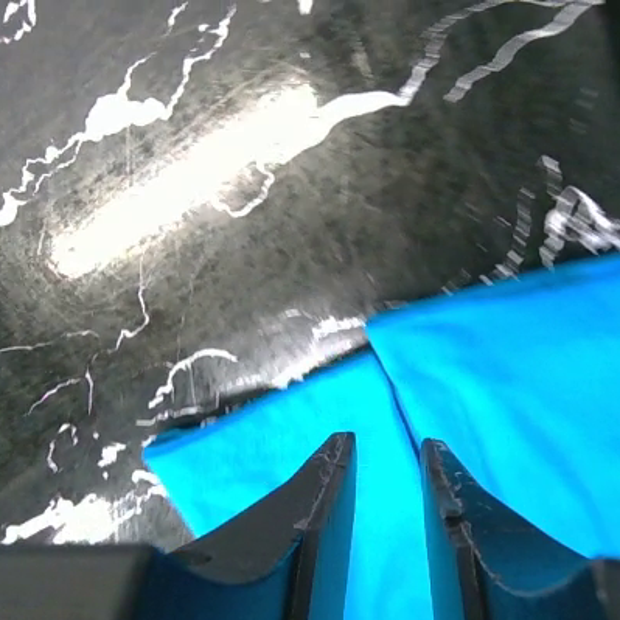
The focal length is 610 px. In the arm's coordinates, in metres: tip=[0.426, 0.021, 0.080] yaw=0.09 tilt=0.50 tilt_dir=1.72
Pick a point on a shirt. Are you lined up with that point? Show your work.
Shirt: pixel (595, 404)
Going straight down, the gripper lands at: (396, 368)
Offset right in the picture ≈ 0.070 m
Offset up in the picture ≈ -0.012 m
Picture right, in the arm's axes = (cos(yaw), sin(yaw)) = (cos(0.09), sin(0.09)) = (0.996, 0.090)
Picture up, in the arm's axes = (-sin(yaw), cos(yaw)) = (-0.090, 0.996)
Move = offset right * picture right + offset up * picture up = 0.070 * (0.996, 0.090) + (-0.012) * (-0.090, 0.996) = (0.071, -0.006) m
Target = tip + move = (0.426, 0.021) + (0.071, -0.006) = (0.497, 0.015) m
Distance to move = sqrt(0.071^2 + (-0.006)^2) = 0.071 m
Lined up (within 0.02 m)? 0.071 >= 0.02, so no
